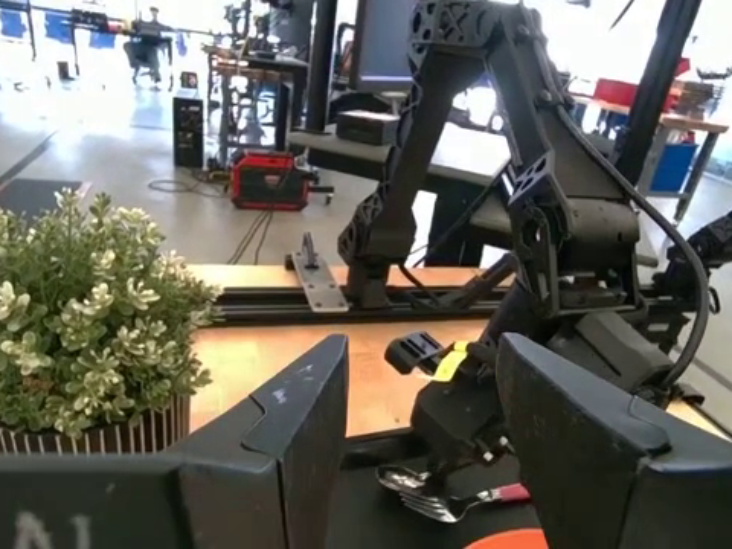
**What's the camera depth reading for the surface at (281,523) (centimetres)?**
6.0

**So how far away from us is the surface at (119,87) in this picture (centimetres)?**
526.1

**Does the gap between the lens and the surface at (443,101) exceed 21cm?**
yes

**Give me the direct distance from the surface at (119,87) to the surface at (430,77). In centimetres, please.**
574.8

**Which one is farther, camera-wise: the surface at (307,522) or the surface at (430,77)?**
surface at (430,77)

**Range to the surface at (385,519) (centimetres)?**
40.4

